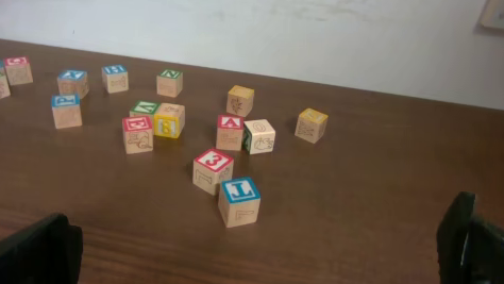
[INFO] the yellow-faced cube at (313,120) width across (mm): 36
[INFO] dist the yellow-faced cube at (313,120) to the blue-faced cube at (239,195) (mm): 175
